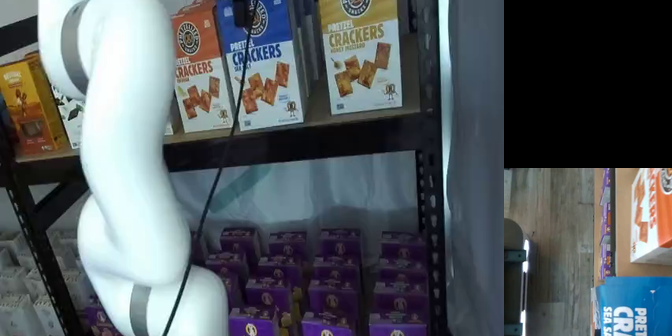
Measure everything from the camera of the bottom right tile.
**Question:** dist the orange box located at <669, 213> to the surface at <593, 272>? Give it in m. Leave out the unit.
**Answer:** 0.875

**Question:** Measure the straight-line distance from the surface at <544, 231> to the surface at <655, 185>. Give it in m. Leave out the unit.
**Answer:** 0.902

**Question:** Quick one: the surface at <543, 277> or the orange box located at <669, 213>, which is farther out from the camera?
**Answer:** surface at <543, 277>

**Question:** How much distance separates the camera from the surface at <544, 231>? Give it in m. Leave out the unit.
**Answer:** 1.082

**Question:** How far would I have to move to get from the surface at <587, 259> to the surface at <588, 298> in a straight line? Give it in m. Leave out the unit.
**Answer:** 0.194

